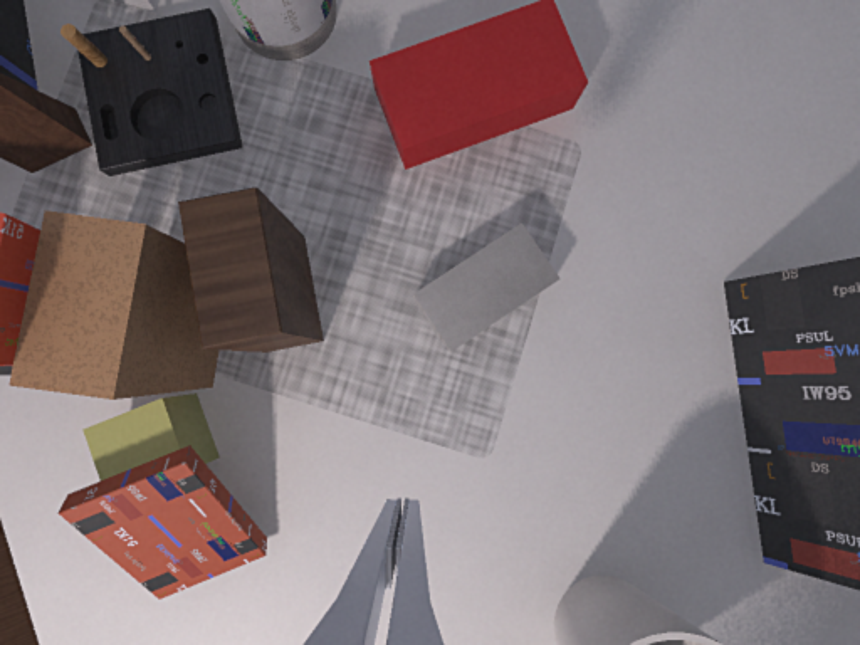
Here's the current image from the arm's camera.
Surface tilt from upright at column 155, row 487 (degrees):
55°
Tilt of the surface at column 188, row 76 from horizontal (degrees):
0°
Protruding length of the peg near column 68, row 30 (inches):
1.1 inches
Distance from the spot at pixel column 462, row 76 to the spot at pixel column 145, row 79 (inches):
7.9 inches
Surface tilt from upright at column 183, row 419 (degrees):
0°
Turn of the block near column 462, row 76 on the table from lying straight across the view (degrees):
21°
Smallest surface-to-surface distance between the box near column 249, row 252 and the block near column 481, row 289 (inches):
2.4 inches
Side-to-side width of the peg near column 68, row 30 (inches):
0.3 inches
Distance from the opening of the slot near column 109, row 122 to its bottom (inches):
0.3 inches
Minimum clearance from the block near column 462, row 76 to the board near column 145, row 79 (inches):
3.6 inches
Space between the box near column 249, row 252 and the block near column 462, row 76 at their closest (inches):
3.0 inches
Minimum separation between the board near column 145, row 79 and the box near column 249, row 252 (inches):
2.6 inches
